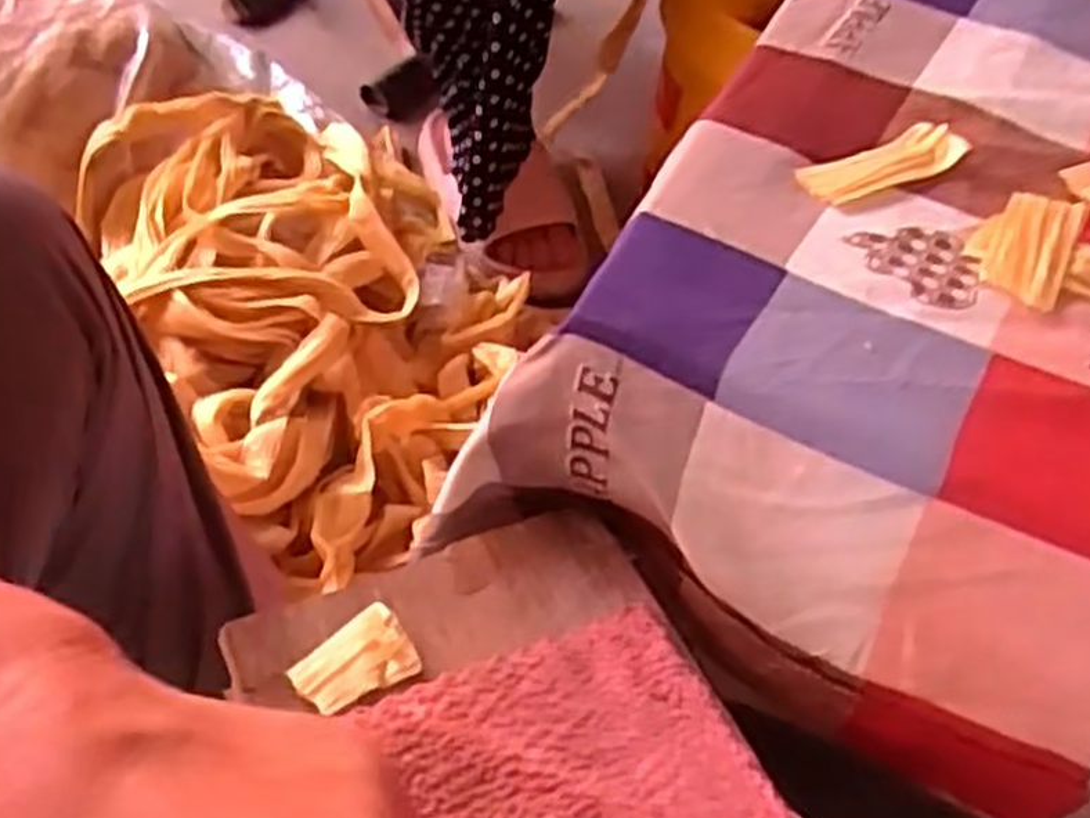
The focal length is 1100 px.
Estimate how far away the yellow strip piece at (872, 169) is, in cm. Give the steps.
Edges: (809, 195), (961, 137)
Actual size ≈ 6.7 cm
Size in the image = sqrt((961 - 809)^2 + (195 - 137)^2) = 163 px
Depth = focal length * actual size / size in the image = 1100 * 6.7 / 163 = 45.2 cm
